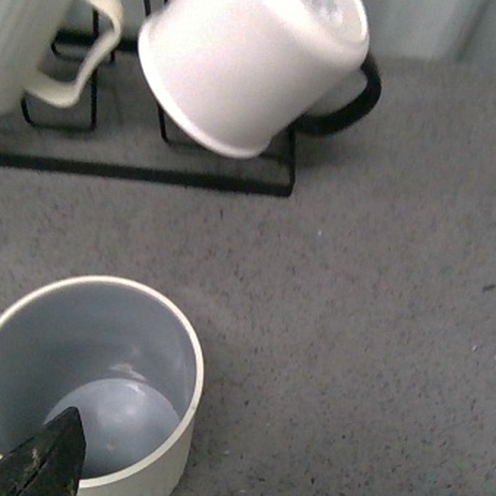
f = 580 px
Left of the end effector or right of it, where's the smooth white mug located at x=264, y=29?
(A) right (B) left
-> B
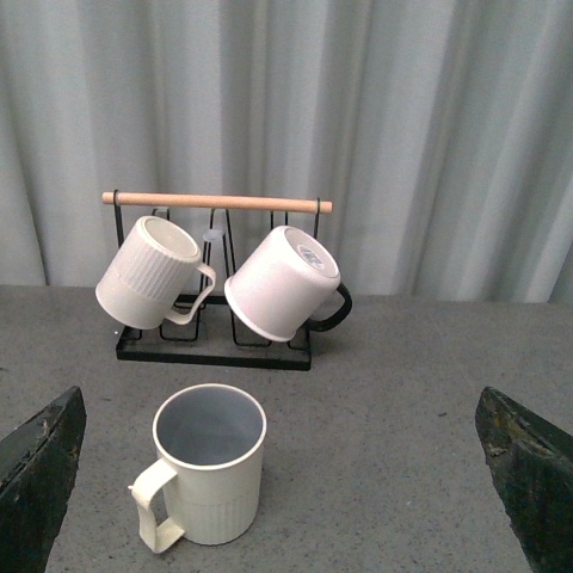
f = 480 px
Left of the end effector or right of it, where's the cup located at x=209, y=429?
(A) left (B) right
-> A
